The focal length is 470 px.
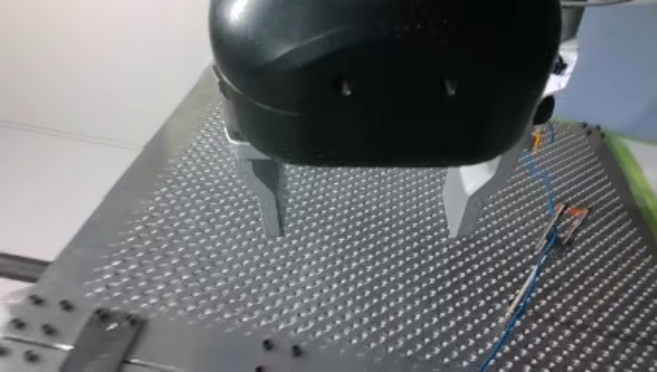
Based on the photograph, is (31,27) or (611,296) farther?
(31,27)

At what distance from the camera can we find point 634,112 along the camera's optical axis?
3.563ft

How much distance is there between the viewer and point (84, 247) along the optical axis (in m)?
0.549

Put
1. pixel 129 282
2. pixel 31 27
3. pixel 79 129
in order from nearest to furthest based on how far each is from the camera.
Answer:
pixel 129 282
pixel 31 27
pixel 79 129

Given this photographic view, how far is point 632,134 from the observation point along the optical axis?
1054 mm

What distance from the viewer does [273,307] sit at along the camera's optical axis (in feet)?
1.717

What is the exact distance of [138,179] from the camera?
0.656 m

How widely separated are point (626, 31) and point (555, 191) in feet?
2.277

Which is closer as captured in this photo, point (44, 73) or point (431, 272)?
point (431, 272)

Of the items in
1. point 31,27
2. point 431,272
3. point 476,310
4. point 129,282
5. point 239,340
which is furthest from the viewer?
point 31,27

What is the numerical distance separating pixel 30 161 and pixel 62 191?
0.222m

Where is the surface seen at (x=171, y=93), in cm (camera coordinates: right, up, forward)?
(-55.2, 36.3, 160.3)

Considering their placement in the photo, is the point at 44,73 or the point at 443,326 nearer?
the point at 443,326

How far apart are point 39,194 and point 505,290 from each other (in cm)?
160.2

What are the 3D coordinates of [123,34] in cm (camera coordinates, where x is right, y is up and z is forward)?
(-66.0, 52.0, 148.2)

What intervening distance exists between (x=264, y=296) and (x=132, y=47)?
1271mm

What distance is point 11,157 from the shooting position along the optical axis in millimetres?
1736

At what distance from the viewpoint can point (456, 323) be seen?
545 millimetres

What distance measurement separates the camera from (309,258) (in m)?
0.589

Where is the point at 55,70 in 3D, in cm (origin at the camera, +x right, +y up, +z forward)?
(-94.8, 44.3, 160.6)

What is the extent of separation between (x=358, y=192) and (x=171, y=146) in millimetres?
296

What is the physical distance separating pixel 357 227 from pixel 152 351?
0.982 ft

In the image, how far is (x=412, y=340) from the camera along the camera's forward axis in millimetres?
518
